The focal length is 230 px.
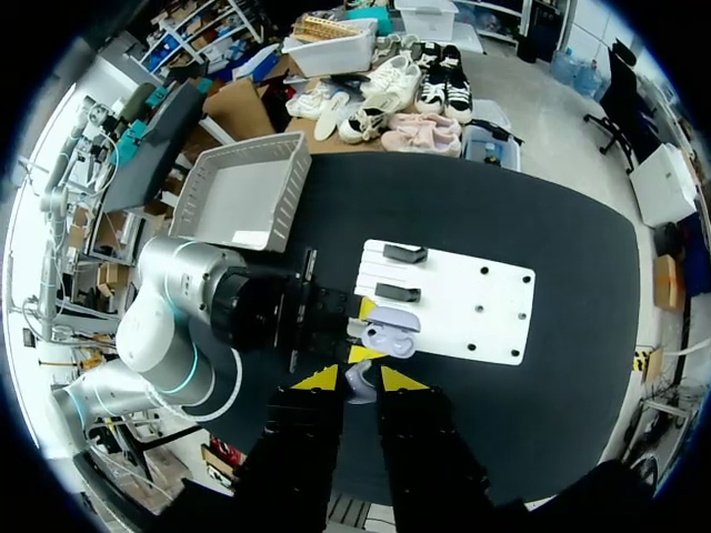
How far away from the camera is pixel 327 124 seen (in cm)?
72.8

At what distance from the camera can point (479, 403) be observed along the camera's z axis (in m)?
0.313

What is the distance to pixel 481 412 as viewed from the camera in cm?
30.9

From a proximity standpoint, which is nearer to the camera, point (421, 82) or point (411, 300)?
point (411, 300)

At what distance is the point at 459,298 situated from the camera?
1.119 feet

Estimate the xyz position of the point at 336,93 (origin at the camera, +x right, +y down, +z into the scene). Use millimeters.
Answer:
(-95, -720, 700)

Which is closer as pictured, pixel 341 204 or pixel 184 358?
pixel 184 358

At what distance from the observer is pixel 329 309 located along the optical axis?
0.222 meters

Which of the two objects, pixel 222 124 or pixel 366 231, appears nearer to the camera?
pixel 366 231

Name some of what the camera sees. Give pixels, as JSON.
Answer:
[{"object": "small lavender earbud", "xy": [358, 382]}]

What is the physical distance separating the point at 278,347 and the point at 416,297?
0.196m

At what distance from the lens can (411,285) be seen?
1.182 feet

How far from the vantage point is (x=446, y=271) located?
0.352 metres

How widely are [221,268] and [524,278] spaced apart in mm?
433

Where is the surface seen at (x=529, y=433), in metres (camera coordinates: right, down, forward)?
(0.313, 0.288, 0.277)

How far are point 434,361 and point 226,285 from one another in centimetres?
31.2

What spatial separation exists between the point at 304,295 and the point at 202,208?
515mm

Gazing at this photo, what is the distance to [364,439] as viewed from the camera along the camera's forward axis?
0.344 m
